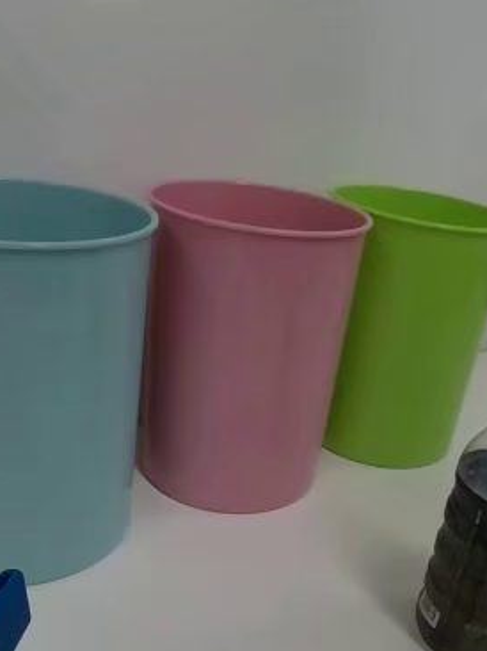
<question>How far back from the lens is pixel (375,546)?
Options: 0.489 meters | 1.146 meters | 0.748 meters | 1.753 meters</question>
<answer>0.489 meters</answer>
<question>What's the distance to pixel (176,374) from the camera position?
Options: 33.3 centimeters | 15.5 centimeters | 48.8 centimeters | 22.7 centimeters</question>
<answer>48.8 centimeters</answer>
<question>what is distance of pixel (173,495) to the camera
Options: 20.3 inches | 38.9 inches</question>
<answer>20.3 inches</answer>
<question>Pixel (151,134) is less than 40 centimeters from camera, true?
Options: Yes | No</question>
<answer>No</answer>
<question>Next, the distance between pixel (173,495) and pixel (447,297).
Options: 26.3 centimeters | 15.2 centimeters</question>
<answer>26.3 centimeters</answer>
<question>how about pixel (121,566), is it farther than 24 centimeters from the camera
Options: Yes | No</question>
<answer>Yes</answer>
